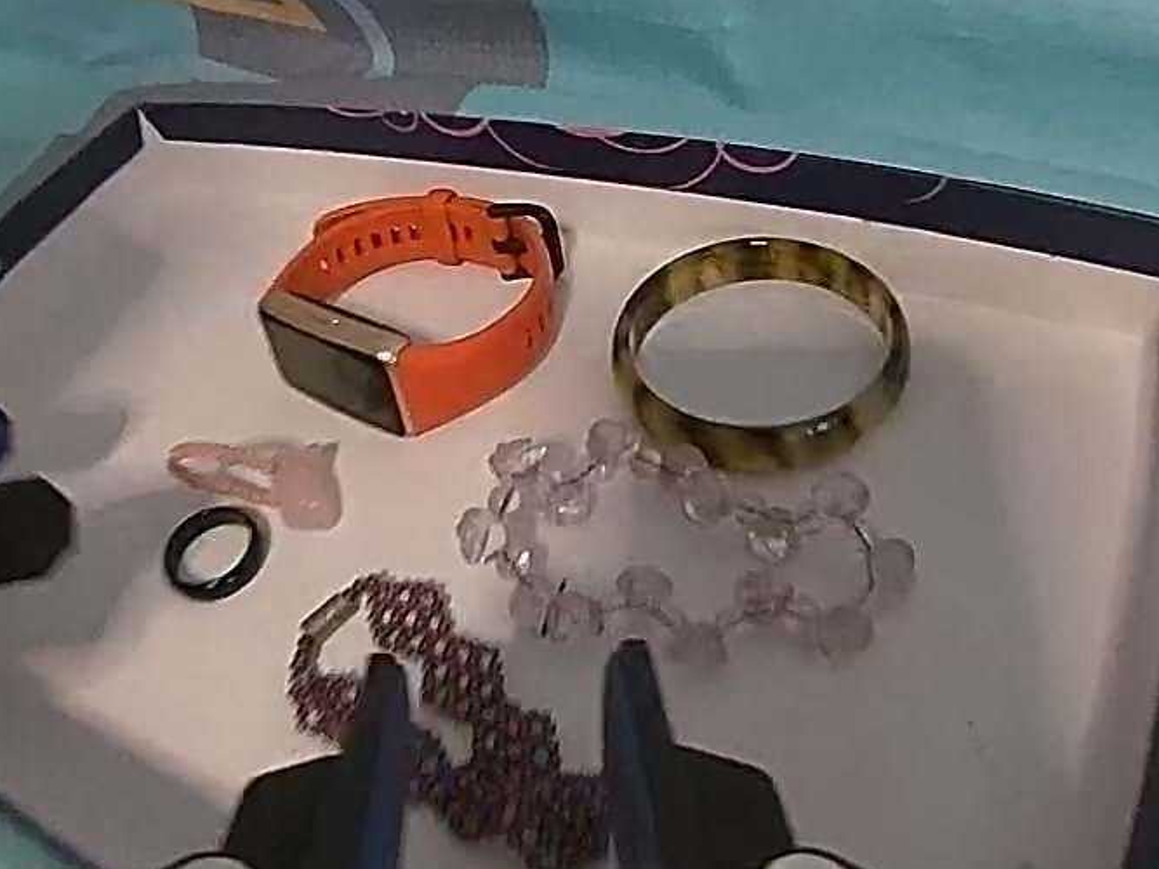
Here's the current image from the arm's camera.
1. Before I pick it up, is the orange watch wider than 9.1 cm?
No.
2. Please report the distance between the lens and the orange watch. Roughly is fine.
~22 cm.
